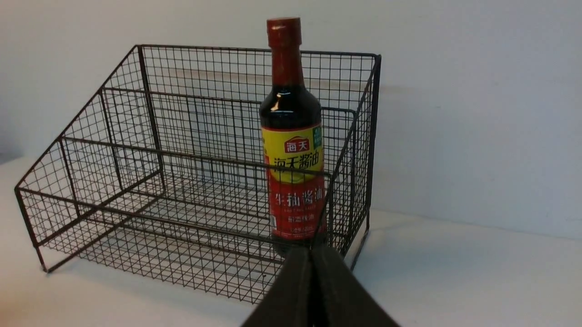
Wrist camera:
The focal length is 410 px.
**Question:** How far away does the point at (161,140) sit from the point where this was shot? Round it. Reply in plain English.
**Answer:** 71 cm from the camera.

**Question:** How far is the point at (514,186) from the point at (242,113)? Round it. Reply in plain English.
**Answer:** approx 39 cm

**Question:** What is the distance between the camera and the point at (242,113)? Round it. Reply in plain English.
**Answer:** That's 63 cm.

